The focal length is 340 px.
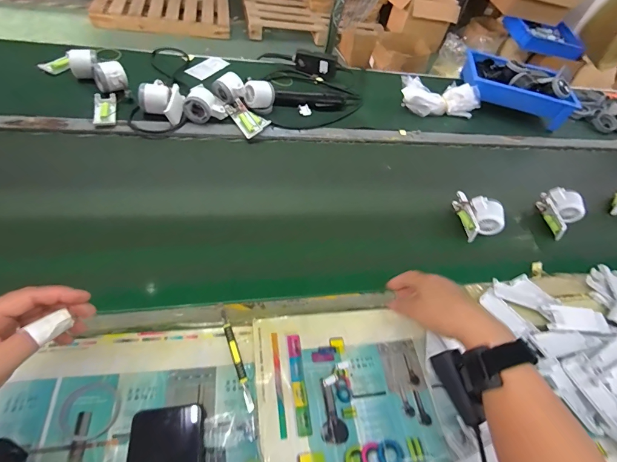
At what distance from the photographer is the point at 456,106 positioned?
3.132ft

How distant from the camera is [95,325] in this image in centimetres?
45.2

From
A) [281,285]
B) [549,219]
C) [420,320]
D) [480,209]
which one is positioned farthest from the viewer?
[549,219]

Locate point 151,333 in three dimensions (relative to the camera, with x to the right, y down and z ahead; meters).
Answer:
(-0.211, 0.138, 0.459)

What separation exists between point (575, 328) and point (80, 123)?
3.171 feet

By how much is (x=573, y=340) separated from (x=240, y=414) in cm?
51.0

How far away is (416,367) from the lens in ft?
1.629

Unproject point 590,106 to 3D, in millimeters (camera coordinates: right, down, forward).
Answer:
(904, -402, 1099)

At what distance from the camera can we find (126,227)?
58.7cm

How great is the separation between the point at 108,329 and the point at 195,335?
4.46 inches

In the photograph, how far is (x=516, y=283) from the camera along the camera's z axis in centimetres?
61.0

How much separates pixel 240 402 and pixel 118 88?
0.698 metres

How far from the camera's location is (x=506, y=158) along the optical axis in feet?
2.940

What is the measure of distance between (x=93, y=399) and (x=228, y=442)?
168 millimetres

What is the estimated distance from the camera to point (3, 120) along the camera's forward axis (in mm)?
662

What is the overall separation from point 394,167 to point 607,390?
0.533 meters

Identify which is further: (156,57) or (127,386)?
(156,57)

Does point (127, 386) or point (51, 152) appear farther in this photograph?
point (51, 152)

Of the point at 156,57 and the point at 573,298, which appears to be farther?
the point at 156,57

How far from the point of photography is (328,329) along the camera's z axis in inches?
19.88

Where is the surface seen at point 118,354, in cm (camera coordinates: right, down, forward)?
(-24.2, 15.7, 43.7)

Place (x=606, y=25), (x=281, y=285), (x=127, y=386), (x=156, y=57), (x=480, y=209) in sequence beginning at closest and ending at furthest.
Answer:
(x=606, y=25) < (x=127, y=386) < (x=281, y=285) < (x=480, y=209) < (x=156, y=57)

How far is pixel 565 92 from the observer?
966 millimetres
